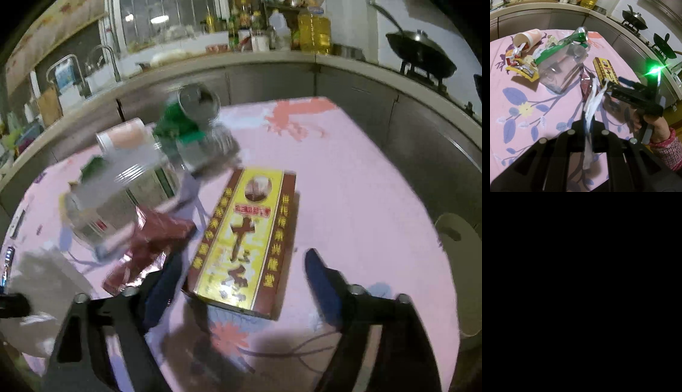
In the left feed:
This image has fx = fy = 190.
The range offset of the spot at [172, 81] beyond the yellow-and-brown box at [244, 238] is 346 mm.
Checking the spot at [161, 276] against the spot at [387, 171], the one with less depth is the spot at [161, 276].
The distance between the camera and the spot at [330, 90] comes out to 557 mm.
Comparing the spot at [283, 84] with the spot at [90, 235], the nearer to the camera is the spot at [90, 235].
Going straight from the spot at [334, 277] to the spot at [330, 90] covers 734 mm.
